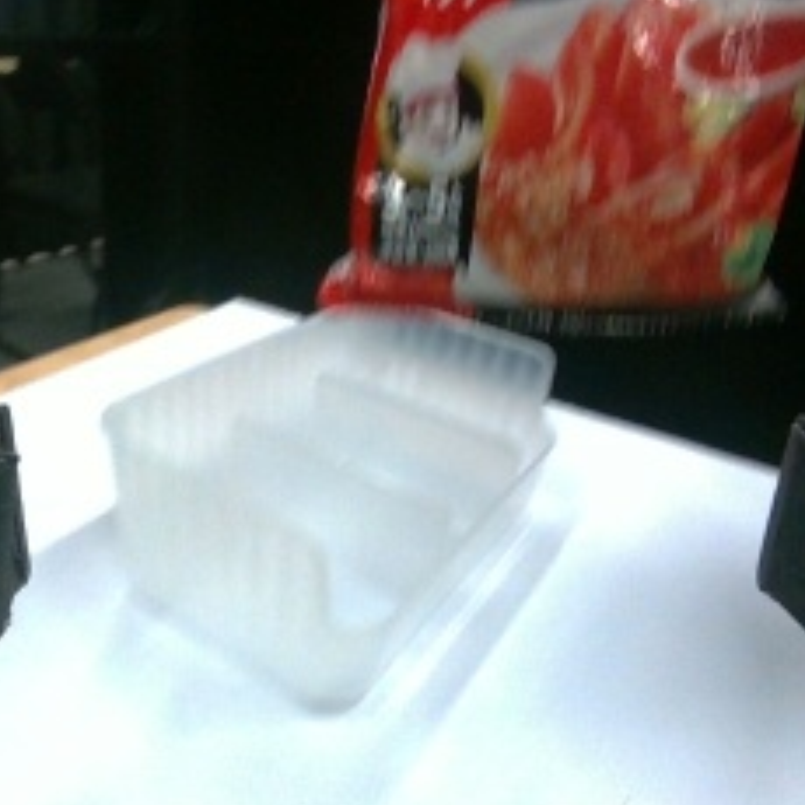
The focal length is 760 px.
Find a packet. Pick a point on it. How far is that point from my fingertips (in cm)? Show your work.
Where the fingertips would meet: at (387, 464), depth: about 11.4 cm
Packet: at (582, 134), depth: about 23.1 cm
Ahead = object depth - fingertip depth = 23.1 - 11.4 = 11.7 cm
Right of the fingertips: about 7.0 cm
Down from the fingertips: about -9.3 cm
Straight-line distance = sqrt(ahead^2 + right^2 + down^2) = sqrt(11.7^2 + 7.0^2 + (-9.3)^2) = 16.5 cm
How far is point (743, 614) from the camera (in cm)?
39.2
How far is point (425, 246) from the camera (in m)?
0.24
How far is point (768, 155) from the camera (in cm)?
23.1
